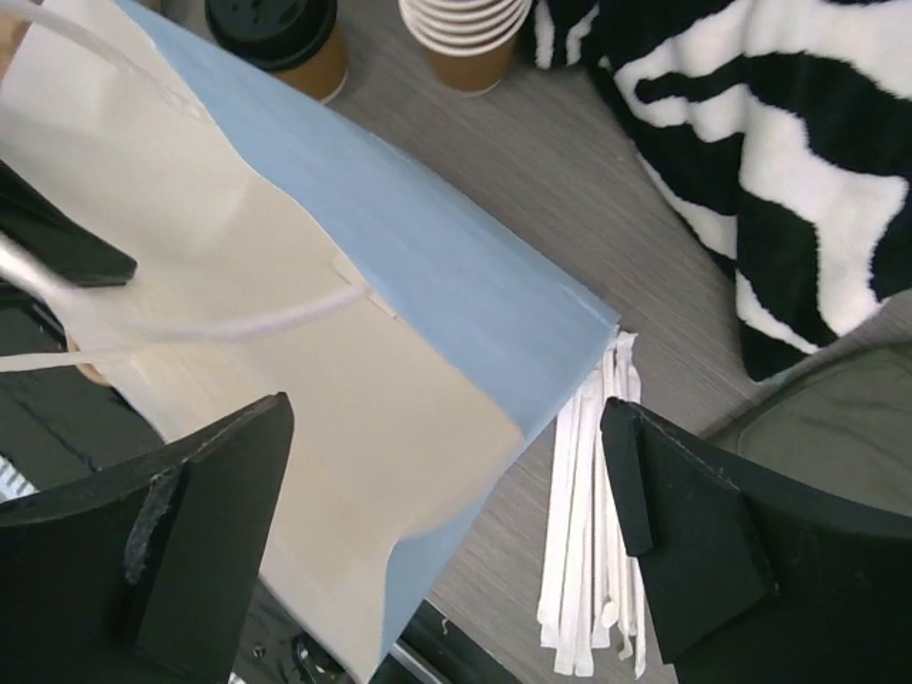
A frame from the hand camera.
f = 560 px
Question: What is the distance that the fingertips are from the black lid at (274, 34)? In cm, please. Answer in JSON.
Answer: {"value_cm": 31.9}

